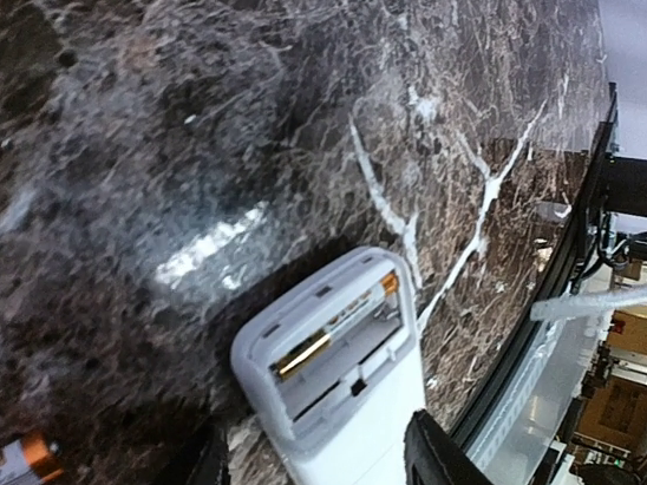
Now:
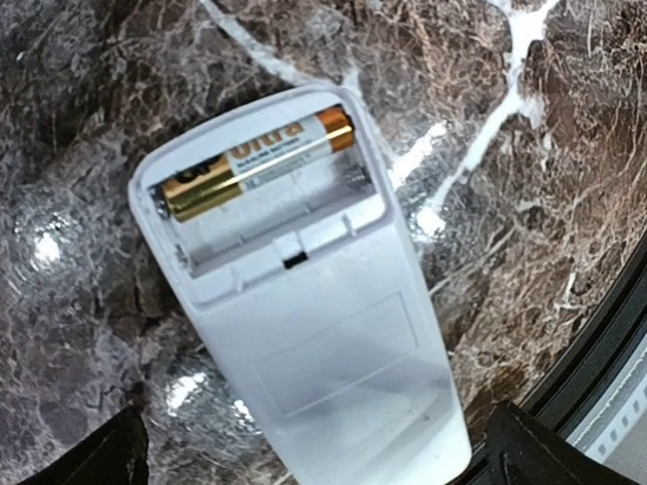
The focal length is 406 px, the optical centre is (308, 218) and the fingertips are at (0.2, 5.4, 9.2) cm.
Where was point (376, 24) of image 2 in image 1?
[432, 181]
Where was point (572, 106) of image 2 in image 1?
[498, 244]
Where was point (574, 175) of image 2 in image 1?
[489, 290]
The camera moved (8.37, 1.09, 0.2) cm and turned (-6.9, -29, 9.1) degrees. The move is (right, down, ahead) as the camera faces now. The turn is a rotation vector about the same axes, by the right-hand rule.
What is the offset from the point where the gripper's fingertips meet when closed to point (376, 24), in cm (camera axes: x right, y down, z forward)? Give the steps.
Match in image 1: (432, 181)
Lens distortion: large, but it mostly cancels out here
With the camera's turn undone = (432, 181) rotated by (6.9, 29, -9.1) degrees = (719, 58)
Parallax in x = 719 - 376 = 343 px
Pixels from centre = 719 - 308 = 411 px
Depth = (focal length · move right - pixels from centre · move ahead) / parallax = (406 · 8.37 - 411 · 0.2) / 343 = (3398.22 - 82.2) / 343 = 3316.02 / 343 = 9.7 cm
Right of the camera ≈ 1.8 cm
Down from the camera ≈ -5.1 cm
From the fingertips = (right, down, depth) - fingertips = (1.8, -5.1, 9.7) - (0.2, 5.4, 9.2) = (1.6, -10.5, 0.5) cm
Between the fingers? no
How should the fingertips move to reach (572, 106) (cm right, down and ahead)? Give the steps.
Match in image 1: (498, 244)
Lens distortion: large, but it mostly cancels out here
With the camera's turn undone = (498, 244) rotated by (6.9, 29, -9.1) degrees = (868, 125)
Parallax in x = 868 - 572 = 296 px
Pixels from centre = 868 - 308 = 560 px
Depth = (focal length · move right - pixels from centre · move ahead) / parallax = (406 · 8.37 - 560 · 0.2) / 296 = (3398.22 - 112) / 296 = 3286.22 / 296 = 11.1 cm
Right of the camera ≈ 8.7 cm
Down from the camera ≈ -3.7 cm
From the fingertips = (right, down, depth) - fingertips = (8.7, -3.7, 11.1) - (0.2, 5.4, 9.2) = (8.5, -9.1, 1.9) cm
Between the fingers? no
